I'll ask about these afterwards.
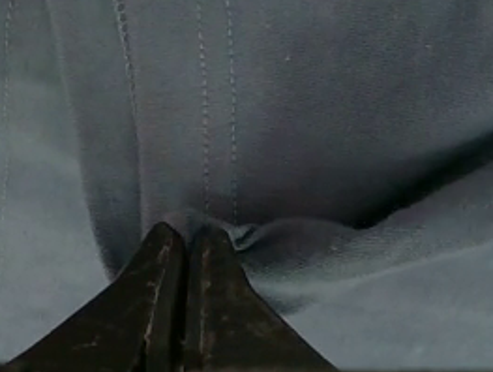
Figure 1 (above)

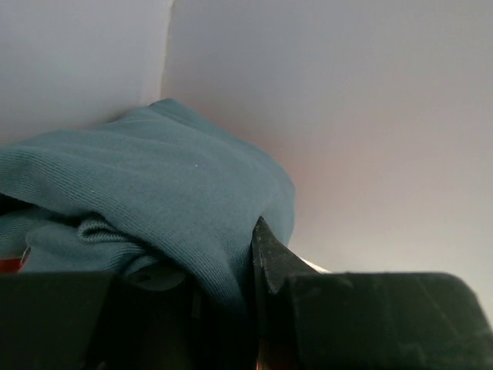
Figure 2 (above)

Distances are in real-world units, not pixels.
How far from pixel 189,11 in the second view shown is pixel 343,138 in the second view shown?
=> 18.8 centimeters.
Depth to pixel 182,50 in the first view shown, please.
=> 16.4 centimeters.
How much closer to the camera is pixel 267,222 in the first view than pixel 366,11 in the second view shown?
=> 3.2 centimeters.
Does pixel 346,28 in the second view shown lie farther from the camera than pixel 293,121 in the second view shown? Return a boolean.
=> False
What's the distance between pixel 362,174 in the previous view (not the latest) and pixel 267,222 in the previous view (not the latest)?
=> 2.7 centimeters.
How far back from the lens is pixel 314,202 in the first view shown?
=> 18.5 centimeters.
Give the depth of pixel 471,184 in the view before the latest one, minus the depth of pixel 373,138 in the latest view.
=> -11.9 centimeters.
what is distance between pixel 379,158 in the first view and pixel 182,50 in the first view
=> 5.4 centimeters.
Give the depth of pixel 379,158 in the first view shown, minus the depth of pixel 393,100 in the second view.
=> -8.5 centimeters.
